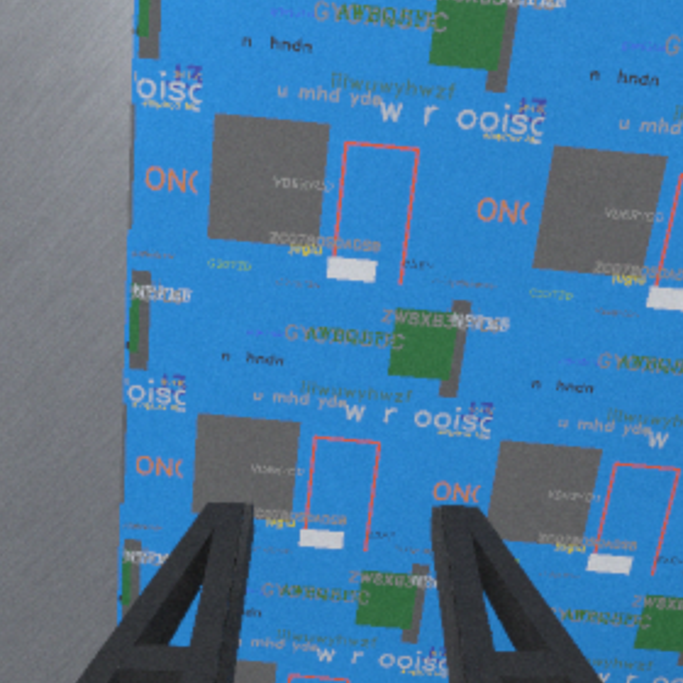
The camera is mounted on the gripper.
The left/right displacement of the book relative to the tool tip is 0.03 metres to the right.
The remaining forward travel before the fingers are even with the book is 0.05 metres.
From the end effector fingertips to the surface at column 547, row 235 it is 0.07 metres.
